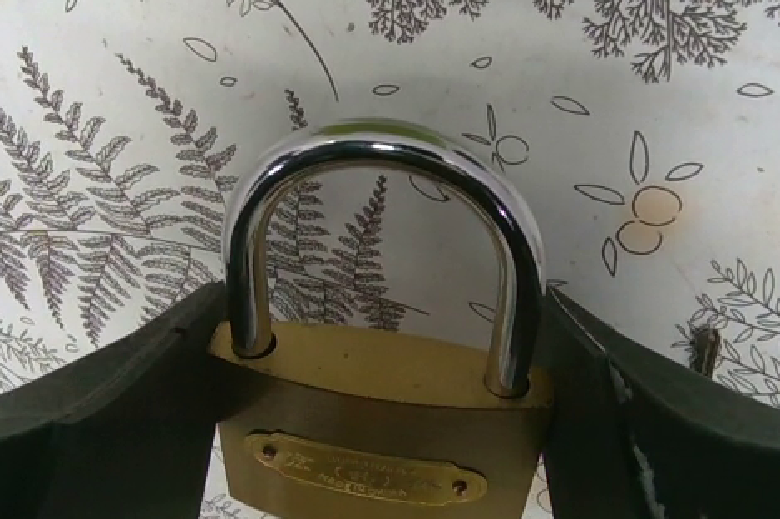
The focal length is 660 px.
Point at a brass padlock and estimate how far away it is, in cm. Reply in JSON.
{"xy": [370, 434], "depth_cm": 12.0}
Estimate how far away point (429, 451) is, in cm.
12.0
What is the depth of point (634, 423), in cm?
8.5
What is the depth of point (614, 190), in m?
0.135
